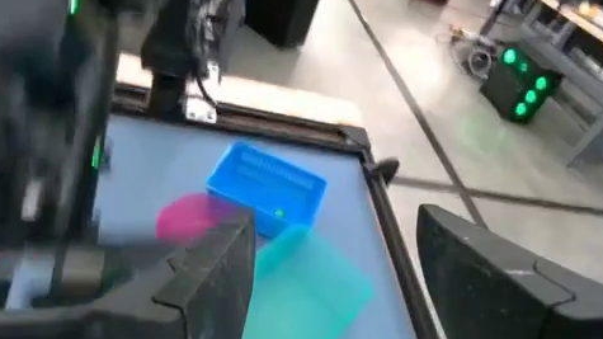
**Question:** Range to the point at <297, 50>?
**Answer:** That's 2985 millimeters.

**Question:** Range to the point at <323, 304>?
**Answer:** That's 526 millimeters.

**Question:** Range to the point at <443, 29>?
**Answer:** That's 4565 millimeters.

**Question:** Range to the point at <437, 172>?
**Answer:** That's 2377 millimeters.

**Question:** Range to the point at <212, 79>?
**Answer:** That's 798 millimeters.

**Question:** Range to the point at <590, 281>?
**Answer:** That's 66 millimeters.

